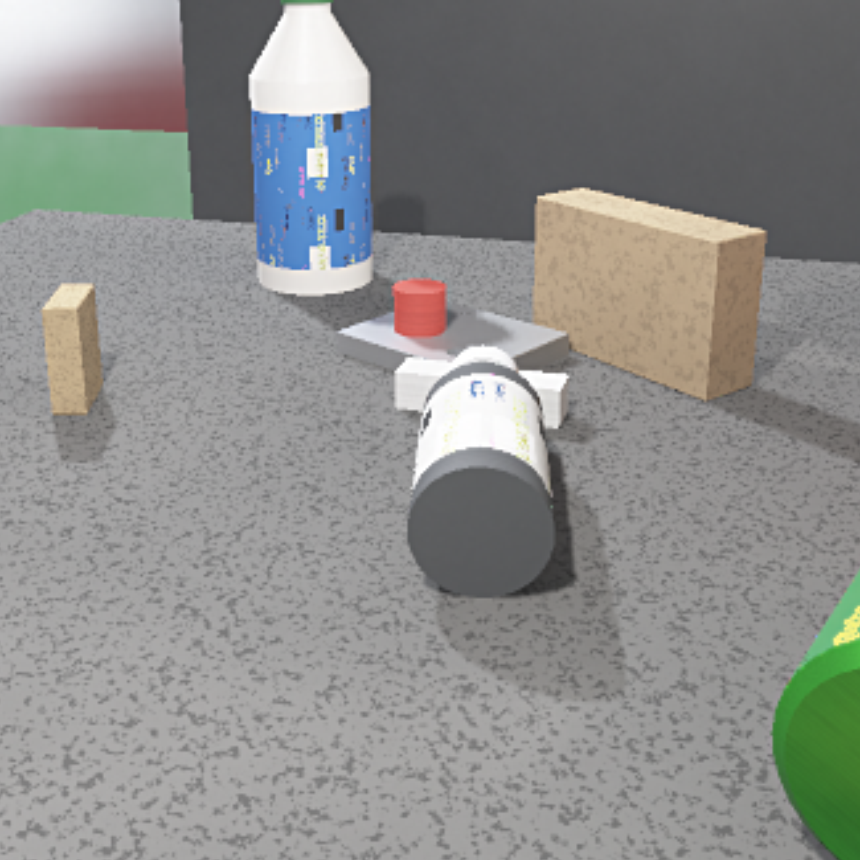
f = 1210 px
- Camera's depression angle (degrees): 24
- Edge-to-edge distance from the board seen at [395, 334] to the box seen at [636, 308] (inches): 0.2
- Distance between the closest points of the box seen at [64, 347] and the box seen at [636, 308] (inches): 8.7
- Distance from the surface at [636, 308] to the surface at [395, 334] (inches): 4.6
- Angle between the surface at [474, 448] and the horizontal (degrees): 6
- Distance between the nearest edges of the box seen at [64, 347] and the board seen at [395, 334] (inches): 4.7
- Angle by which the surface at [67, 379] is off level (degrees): 90
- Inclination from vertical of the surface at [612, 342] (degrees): 0
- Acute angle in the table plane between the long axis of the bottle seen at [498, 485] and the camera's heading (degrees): 3
